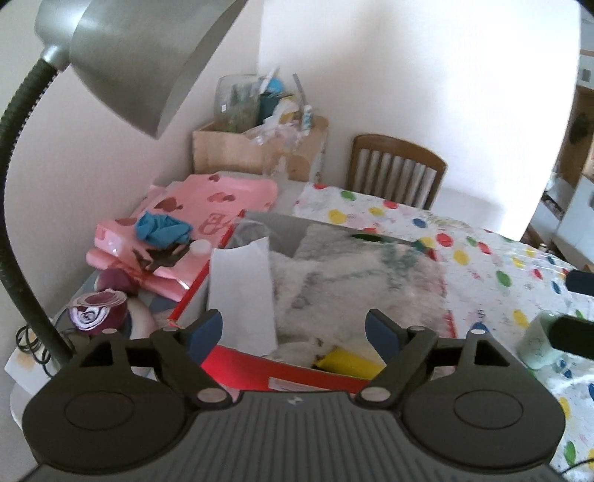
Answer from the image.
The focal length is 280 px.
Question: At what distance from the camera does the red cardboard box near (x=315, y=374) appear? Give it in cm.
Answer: around 21.0 cm

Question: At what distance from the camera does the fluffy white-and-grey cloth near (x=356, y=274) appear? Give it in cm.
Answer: around 31.1 cm

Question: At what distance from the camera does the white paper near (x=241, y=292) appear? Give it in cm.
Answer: around 28.2 cm

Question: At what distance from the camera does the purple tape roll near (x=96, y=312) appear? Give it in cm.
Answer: around 23.8 cm

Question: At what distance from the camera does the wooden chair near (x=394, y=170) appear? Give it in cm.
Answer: around 122.6 cm

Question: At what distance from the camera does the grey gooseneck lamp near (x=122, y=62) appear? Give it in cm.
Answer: around 10.9 cm

